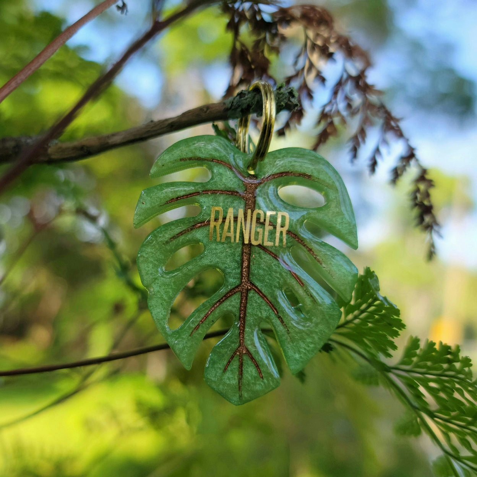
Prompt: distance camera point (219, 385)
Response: Approx. 95 mm.

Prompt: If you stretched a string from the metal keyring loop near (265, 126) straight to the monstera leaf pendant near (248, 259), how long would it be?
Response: Approx. 23 mm.

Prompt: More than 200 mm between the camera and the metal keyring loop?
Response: No.

